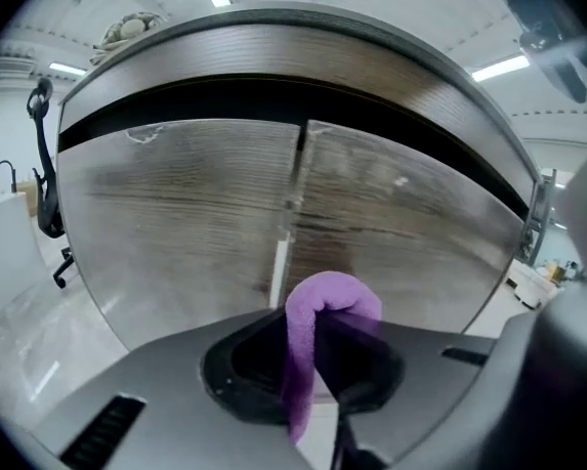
> How far away from the viewer does the purple cloth at 302,313 sit?
(A) 4 centimeters (B) 9 centimeters
(B) 9 centimeters
> At what distance from the camera does the point at 297,343 appear?
(A) 9 centimeters (B) 3 centimeters (C) 4 centimeters (D) 6 centimeters
(A) 9 centimeters
> What is the depth value of the point at 313,309?
(A) 9 centimeters (B) 19 centimeters (C) 40 centimeters
(A) 9 centimeters
> quick q: the point at 323,295 under 4 centimeters from the cam?
(A) Yes (B) No
(B) No
> The purple cloth at 302,313 from the point at 364,298, distance?
(A) 1 centimeter (B) 8 centimeters (C) 4 centimeters (D) 2 centimeters
(C) 4 centimeters
> depth of the point at 344,279
(A) 5 centimeters (B) 9 centimeters (C) 3 centimeters
(B) 9 centimeters
